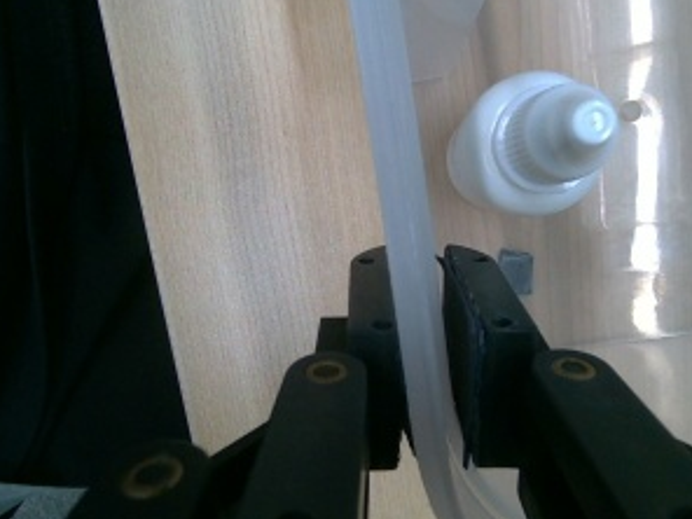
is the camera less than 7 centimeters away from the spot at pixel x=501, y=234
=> No.
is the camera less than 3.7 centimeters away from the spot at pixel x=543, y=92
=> No.
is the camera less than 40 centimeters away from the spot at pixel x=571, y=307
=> Yes.
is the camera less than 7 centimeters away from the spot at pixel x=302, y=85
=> No.
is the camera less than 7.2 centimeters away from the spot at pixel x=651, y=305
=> No.
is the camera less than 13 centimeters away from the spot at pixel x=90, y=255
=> No.
